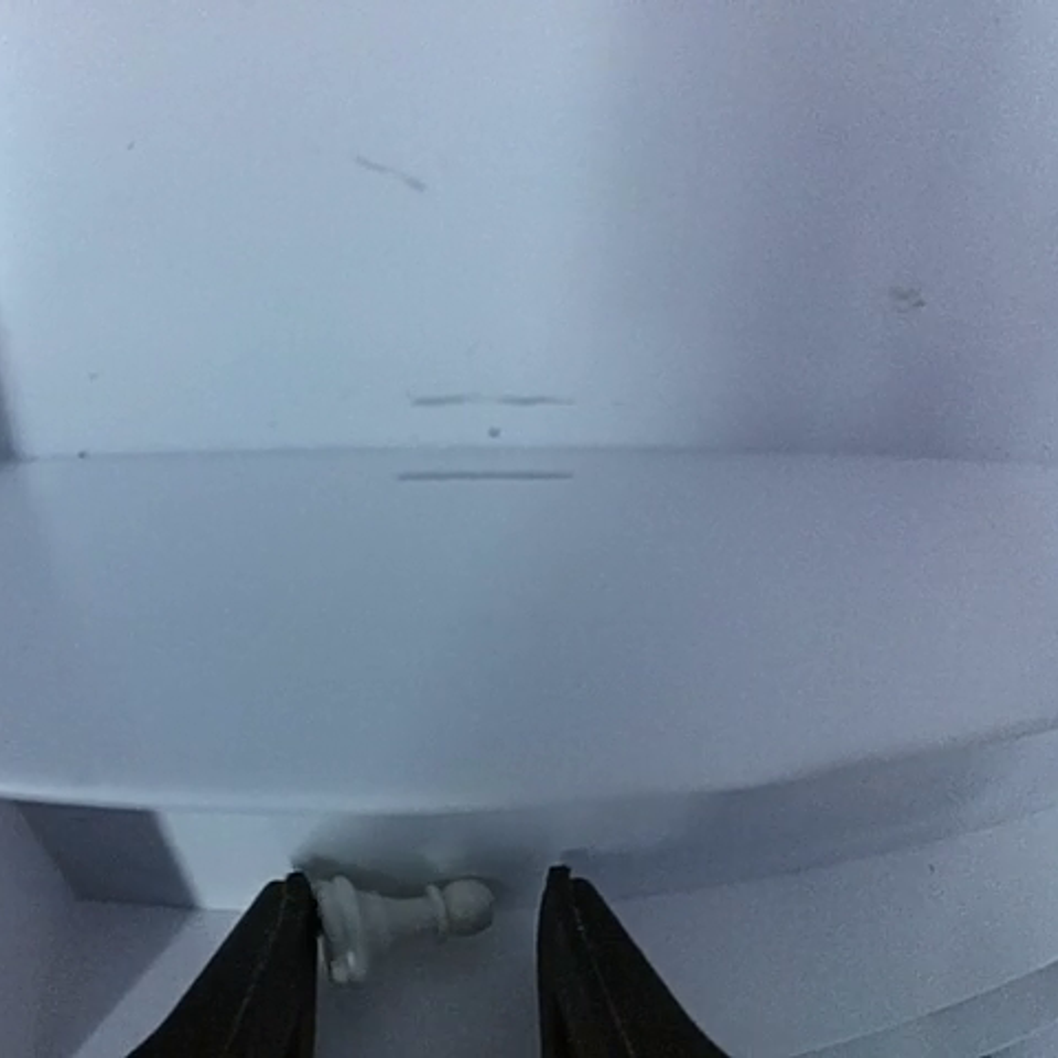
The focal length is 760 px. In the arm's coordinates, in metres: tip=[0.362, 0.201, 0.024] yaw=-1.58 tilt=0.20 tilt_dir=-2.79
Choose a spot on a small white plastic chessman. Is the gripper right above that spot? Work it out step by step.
Small white plastic chessman: pixel (364, 924)
Where the gripper would land: (428, 913)
Gap right in the image ~ -0.008 m
Gap up in the image ~ 0.006 m
Image right, in the arm's axes = (cos(yaw), sin(yaw)) = (cos(-1.58), sin(-1.58)) = (-0.009, -1.000)
Image up, in the arm's axes = (-sin(yaw), cos(yaw)) = (1.000, -0.009)
Move = gap right * image right + gap up * image up = -0.008 * (-0.009, -1.000) + 0.006 * (1.000, -0.009) = (0.006, 0.008) m
Goal = tip + move = (0.362, 0.201) + (0.006, 0.008) = (0.368, 0.209) m
Length of the move = sqrt(0.006**2 + 0.008**2) = 0.010 m
Lined up (within 0.02 m)? 0.010 < 0.02, so yes
